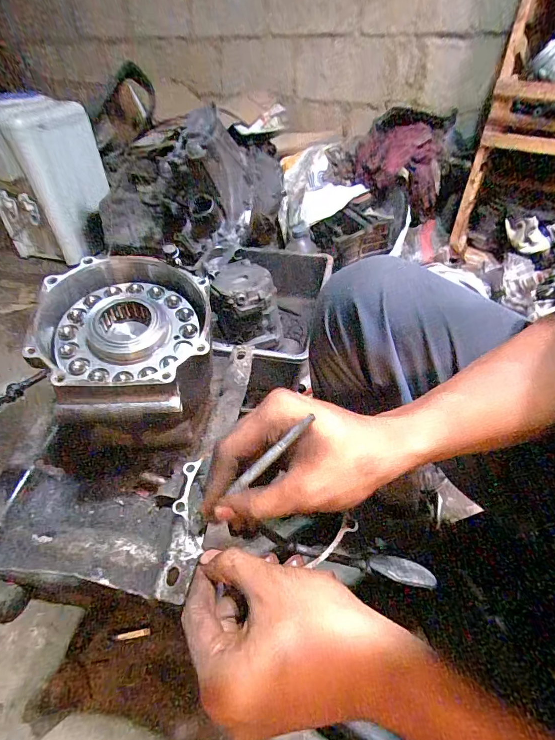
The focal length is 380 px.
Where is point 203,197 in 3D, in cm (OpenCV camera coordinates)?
(-22.3, -51.6, 115.4)

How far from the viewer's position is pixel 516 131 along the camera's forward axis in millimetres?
1065

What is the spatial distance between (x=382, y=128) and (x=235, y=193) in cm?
53.2

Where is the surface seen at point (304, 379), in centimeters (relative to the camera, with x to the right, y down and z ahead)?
(5.6, 2.2, 78.9)

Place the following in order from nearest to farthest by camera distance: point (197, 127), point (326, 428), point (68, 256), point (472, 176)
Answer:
point (326, 428) < point (197, 127) < point (472, 176) < point (68, 256)

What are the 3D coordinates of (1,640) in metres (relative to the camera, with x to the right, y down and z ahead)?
(-0.413, 0.406, 0.544)

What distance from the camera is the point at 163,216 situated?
1.287 m

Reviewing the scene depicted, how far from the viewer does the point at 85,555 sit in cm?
26.3

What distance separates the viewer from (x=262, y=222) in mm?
1307

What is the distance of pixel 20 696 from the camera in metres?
0.498

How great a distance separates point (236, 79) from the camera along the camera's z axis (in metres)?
1.622

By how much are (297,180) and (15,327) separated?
1006 millimetres

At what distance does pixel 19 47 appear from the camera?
39.45 inches

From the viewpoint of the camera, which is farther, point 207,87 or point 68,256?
point 207,87

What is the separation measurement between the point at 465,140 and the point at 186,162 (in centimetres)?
86.4

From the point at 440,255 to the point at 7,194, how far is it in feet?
4.674

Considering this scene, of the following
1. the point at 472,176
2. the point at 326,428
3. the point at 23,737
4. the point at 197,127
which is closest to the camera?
the point at 326,428

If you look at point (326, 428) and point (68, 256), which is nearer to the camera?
point (326, 428)

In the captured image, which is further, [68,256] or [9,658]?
[68,256]

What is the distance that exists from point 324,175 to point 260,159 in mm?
221

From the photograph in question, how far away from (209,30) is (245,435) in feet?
5.769

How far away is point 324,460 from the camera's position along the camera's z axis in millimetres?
233

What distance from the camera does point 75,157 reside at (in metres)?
1.192
